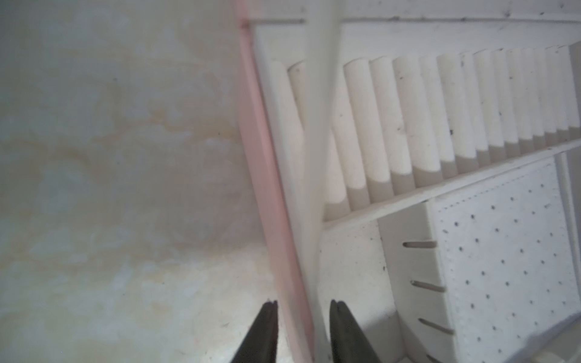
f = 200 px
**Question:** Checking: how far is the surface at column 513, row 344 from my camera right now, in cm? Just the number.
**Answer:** 12.1

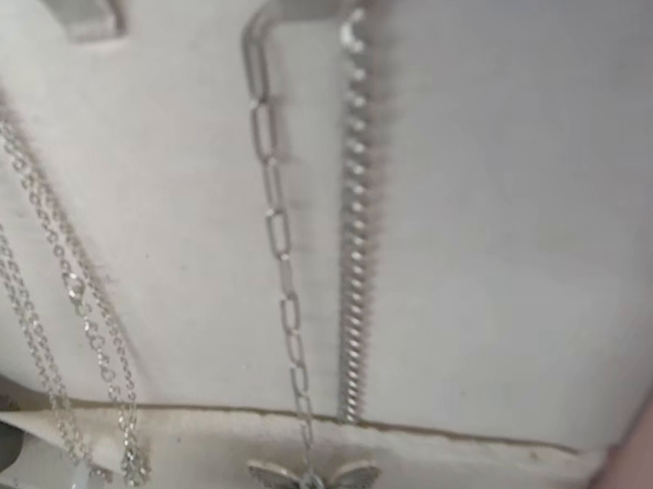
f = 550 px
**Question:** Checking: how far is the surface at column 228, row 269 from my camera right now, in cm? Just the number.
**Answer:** 9.5

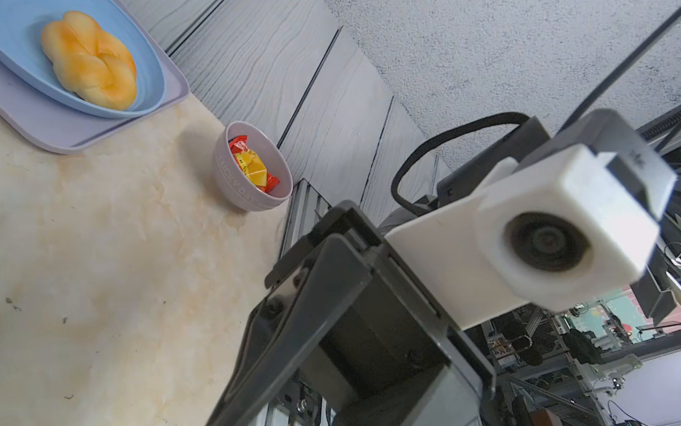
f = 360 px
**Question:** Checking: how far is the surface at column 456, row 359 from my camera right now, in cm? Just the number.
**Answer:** 14.4

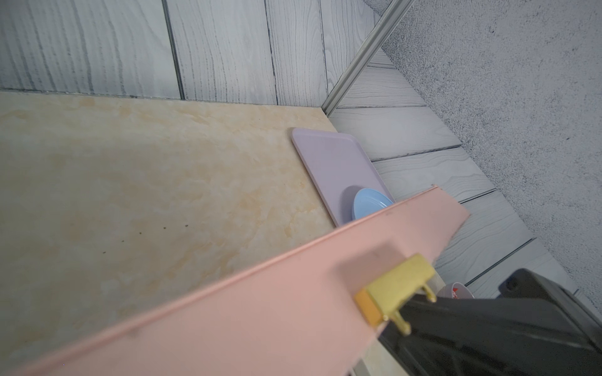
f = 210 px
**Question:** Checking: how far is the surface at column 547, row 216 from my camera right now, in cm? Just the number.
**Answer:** 45.3

